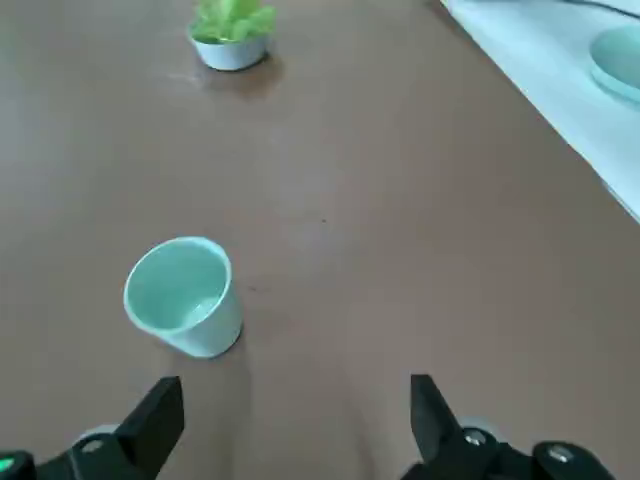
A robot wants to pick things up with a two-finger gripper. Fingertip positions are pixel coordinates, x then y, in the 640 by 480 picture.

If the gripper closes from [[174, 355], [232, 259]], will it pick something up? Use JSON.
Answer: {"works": true}

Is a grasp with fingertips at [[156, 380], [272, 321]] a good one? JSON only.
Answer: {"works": false, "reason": "slips"}

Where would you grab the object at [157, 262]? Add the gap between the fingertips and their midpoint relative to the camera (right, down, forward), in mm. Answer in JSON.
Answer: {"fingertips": [[137, 335], [236, 264]], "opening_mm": 90, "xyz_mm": [-103, 44, 301]}

